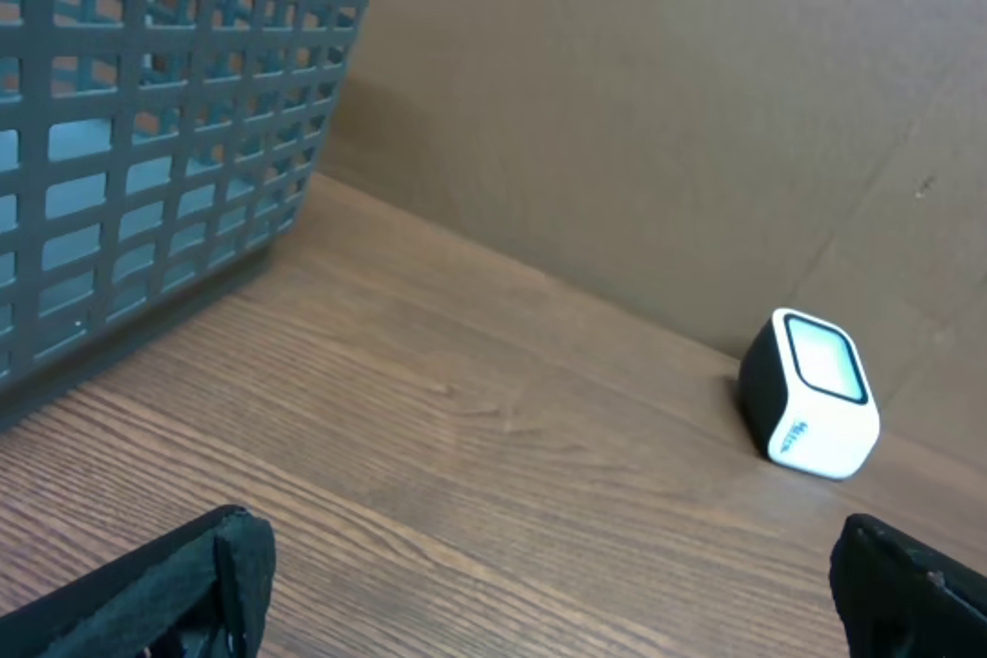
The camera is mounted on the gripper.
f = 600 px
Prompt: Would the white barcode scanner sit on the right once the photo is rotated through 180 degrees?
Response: no

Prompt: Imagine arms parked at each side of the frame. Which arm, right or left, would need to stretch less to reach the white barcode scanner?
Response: right

